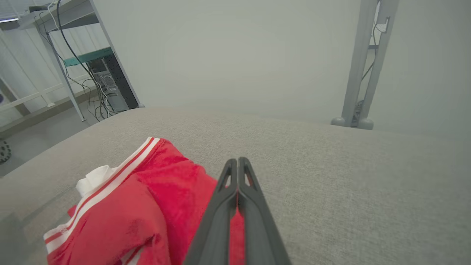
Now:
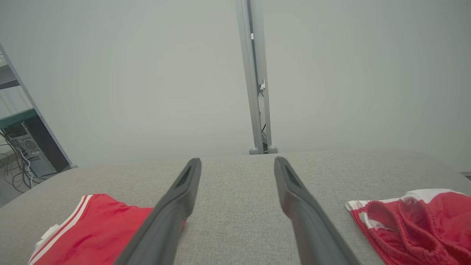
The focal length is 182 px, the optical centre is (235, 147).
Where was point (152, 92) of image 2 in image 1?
[224, 28]
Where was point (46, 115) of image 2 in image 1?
[119, 51]
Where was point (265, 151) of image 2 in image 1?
[354, 124]
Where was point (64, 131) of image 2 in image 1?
[134, 69]
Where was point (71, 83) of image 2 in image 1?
[141, 15]
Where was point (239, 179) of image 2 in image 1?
[344, 165]
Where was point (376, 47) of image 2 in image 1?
out of view
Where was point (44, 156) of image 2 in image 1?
[120, 94]
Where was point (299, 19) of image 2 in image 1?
out of view
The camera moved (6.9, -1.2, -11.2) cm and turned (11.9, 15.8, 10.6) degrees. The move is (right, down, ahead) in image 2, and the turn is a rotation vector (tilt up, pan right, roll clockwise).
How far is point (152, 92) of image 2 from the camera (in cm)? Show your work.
In image 1: (224, 28)
Lens distortion: small
Corrected for the turn = (224, 28) rotated by (-11.9, -15.8, -10.6) degrees = (157, 78)
Disparity in y = 78 − 92 = -14 px
Pixels from centre = 78 − 147 = -69 px
Depth = (focal length × move down − pixels from centre × move ahead) / disparity = (182 × (-1.2) − (-69) × (-11.2)) / (-14) = (-218.4 − 772.8) / (-14) = -991.2 / (-14) = 70.8 cm
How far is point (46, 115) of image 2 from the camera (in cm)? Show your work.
In image 1: (119, 51)
Lens distortion: too large to triangulate
Depth ≈ 82.3 cm
